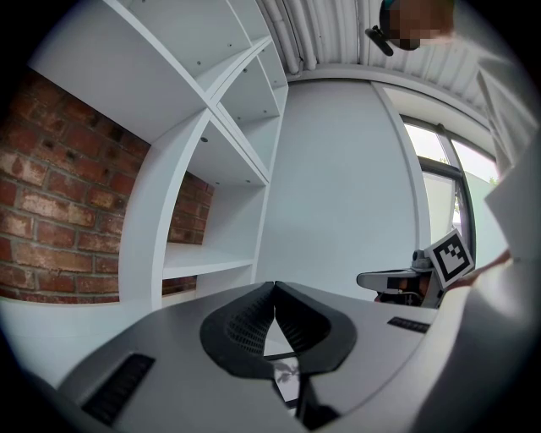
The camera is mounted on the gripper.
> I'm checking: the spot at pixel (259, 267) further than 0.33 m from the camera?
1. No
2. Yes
2.
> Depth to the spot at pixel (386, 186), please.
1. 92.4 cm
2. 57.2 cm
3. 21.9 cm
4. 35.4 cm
2.
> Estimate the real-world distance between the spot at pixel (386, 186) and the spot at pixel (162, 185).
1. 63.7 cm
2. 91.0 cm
2.
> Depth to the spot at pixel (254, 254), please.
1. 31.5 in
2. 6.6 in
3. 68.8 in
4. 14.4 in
4.
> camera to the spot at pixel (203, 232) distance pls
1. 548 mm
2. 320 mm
1.
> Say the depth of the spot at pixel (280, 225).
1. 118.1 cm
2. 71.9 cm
2.
